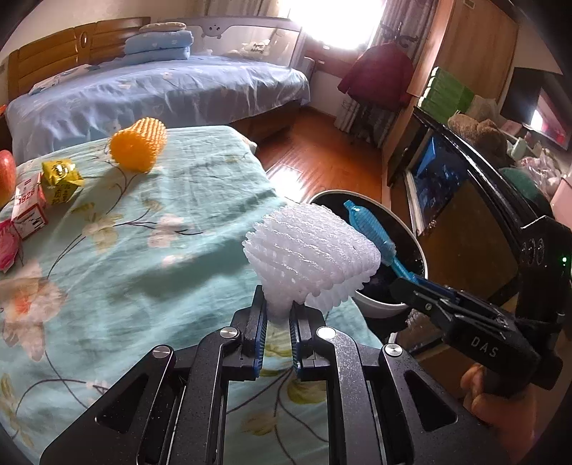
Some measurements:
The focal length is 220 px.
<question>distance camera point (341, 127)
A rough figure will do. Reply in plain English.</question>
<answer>In this image, the depth of point (341, 127) is roughly 207 centimetres.</answer>
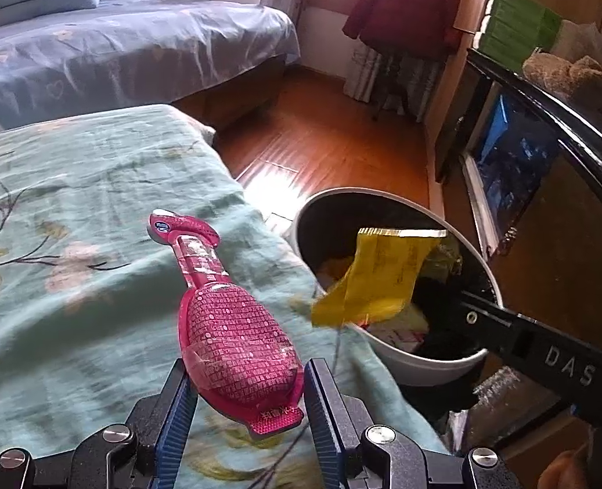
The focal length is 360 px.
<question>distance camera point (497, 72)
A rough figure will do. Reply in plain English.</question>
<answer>In this image, the depth of point (497, 72) is roughly 85 centimetres.</answer>
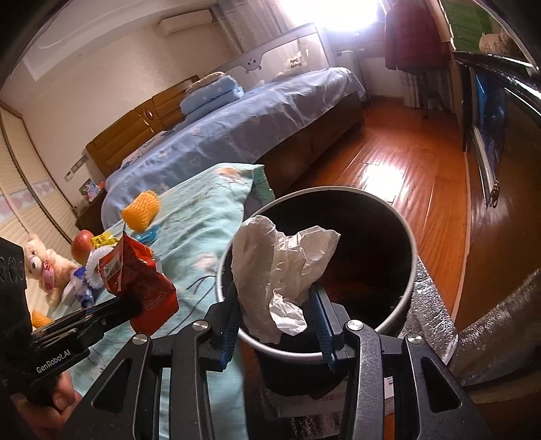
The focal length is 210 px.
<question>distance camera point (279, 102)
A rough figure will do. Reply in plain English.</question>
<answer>In this image, the depth of point (279, 102) is roughly 81 centimetres.</answer>
